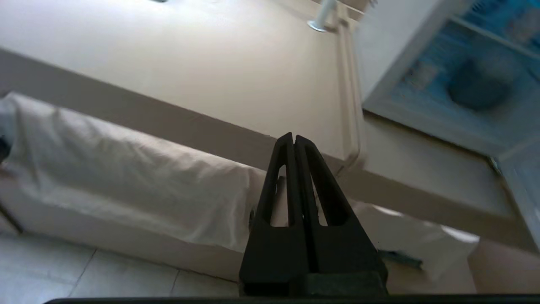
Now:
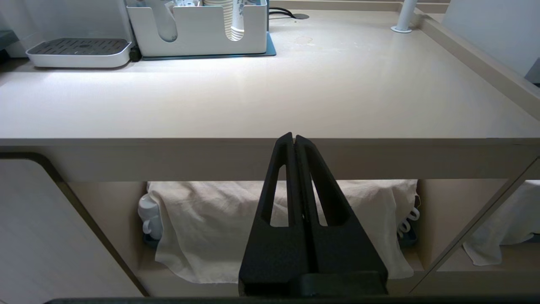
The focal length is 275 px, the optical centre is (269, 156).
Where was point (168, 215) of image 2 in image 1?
[23, 125]
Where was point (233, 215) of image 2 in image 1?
[95, 147]
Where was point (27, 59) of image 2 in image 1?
out of view
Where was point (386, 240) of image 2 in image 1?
[232, 214]
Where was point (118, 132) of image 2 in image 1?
out of view
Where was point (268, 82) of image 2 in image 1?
[127, 23]
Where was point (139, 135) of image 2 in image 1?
out of view
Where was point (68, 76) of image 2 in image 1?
out of view
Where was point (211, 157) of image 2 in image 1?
[15, 71]
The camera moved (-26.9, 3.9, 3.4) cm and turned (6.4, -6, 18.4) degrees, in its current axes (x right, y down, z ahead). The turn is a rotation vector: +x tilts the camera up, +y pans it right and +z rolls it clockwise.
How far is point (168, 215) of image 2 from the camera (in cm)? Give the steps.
Same point in image 1: (23, 125)
Lens distortion: small
With the camera's turn undone = (23, 125) rotated by (-6.4, 6, -18.4) degrees = (76, 226)
Disparity in x = 76 - 168 = -92 px
Pixels from centre = 76 - 269 = -193 px
Depth = (focal length * move right - pixels from centre * move ahead) / disparity = (275 * (-26.9) - (-193) * 3.4) / (-92) = (-7397.5 - (-656.2)) / (-92) = -6741.3 / (-92) = 73.3 cm
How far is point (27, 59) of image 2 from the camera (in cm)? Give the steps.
Same point in image 1: out of view, so can't triangulate
Depth by eye: about 59.3 cm
